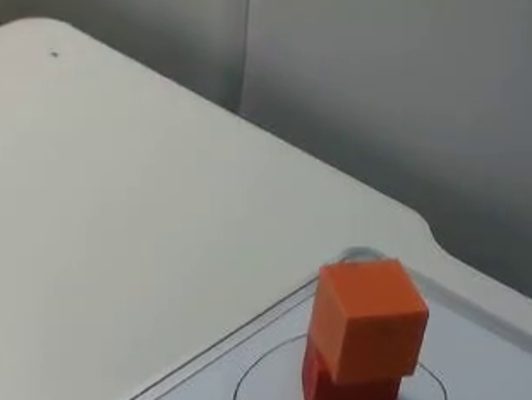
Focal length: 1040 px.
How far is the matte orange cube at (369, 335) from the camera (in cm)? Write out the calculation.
True span ≈ 6.9 cm
Endpoints: (364, 261), (373, 379)
Span in the image = √((373 − 364)² + (379 − 261)²) = 118 px
Depth = focal length × true span / span in the image = 1040 × 6.9 / 118 = 60.8 cm
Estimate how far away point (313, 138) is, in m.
0.973
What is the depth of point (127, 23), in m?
1.099
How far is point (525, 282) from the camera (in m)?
0.860
